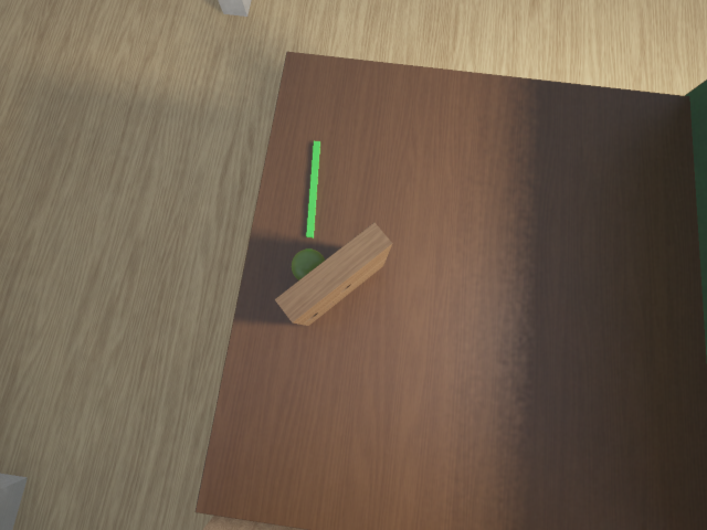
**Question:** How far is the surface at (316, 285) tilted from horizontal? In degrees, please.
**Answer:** Approx. 0°

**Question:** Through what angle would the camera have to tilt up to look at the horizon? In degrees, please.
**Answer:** Approx. 79°

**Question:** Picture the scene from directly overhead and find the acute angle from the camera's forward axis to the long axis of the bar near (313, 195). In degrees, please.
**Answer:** Approx. 4°

